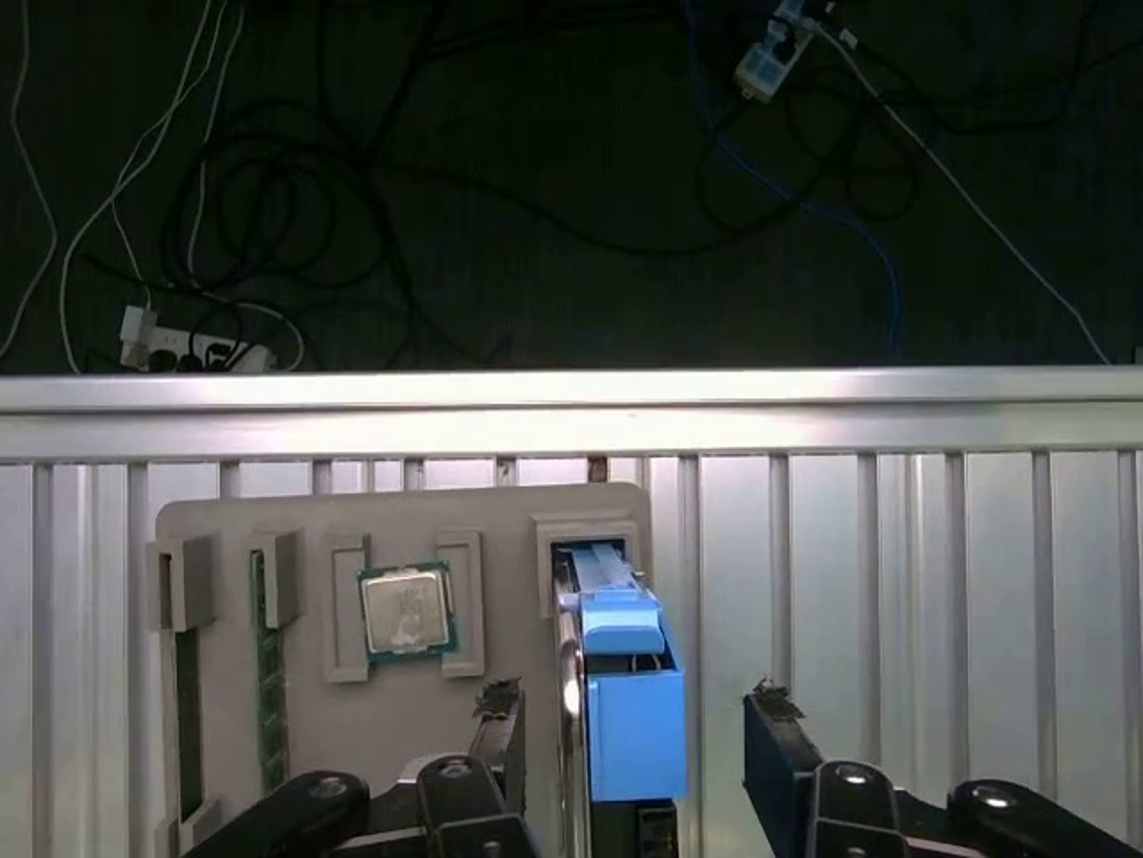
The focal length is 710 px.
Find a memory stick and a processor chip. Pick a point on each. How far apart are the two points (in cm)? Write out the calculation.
Memory stick: pixel (270, 680), depth ~ 27.9 cm
Processor chip: pixel (408, 614), depth ~ 28.4 cm
Gap in the image plane ~ 5.9 cm
Depth gap = 28.4 - 27.9 = 0.5 cm
Total distance = sqrt(gap in the image plane**2 + depth gap**2) = sqrt(5.9**2 + 0.5**2) = 5.9 cm
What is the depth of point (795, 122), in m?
1.151
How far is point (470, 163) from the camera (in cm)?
112.8
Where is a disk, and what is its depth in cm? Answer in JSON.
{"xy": [629, 687], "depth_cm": 14.8}
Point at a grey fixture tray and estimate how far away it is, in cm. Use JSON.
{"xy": [234, 538], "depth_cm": 29.1}
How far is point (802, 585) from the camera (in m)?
0.310
